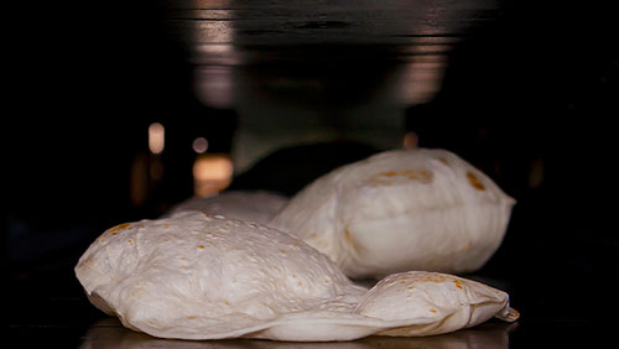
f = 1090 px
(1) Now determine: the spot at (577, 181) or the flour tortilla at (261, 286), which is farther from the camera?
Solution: The spot at (577, 181)
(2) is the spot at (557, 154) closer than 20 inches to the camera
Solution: No
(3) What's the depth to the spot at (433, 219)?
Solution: Around 22.4 inches
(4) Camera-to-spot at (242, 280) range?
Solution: Around 19.2 inches
